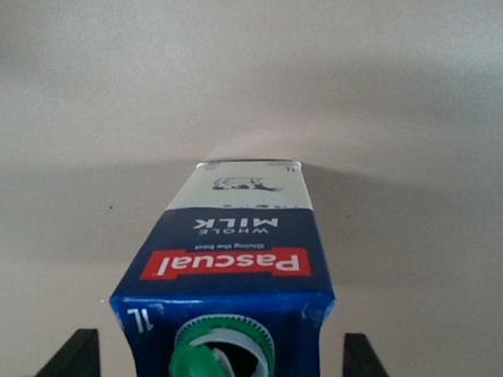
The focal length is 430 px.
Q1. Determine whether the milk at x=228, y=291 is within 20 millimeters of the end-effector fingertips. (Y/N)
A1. N

